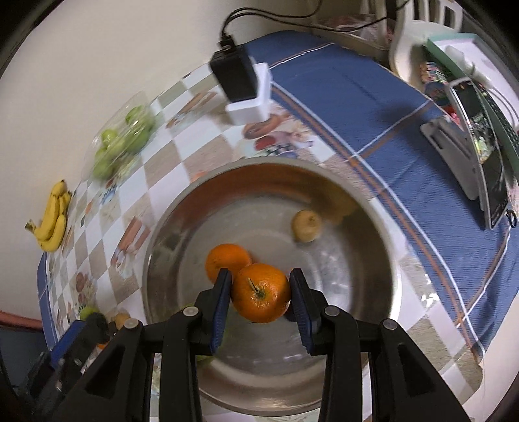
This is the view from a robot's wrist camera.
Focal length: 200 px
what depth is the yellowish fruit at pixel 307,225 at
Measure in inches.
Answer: ~6.1 in
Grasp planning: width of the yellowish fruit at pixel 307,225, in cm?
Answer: ~2.6 cm
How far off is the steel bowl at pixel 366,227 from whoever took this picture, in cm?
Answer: ~13.7 cm
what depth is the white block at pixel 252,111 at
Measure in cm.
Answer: ~21.3 cm
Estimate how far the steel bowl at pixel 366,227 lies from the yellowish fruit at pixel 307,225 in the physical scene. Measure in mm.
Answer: ~48 mm
